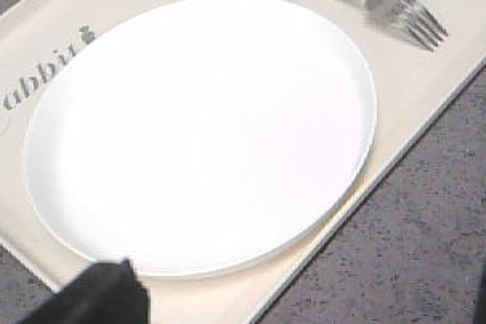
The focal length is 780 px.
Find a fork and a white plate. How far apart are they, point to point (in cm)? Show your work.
Fork: pixel (392, 5), depth ≈ 45.9 cm
White plate: pixel (209, 127), depth ≈ 42.0 cm
Difference in the image plane ≈ 12.5 cm
Depth difference = 45.9 - 42.0 = 3.9 cm
Distance = √(difference in the image plane² + depth difference²) = √(12.5² + 3.9²) = 13.1 cm
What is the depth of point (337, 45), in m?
0.428
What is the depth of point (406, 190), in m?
0.384
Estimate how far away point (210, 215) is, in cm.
38.4
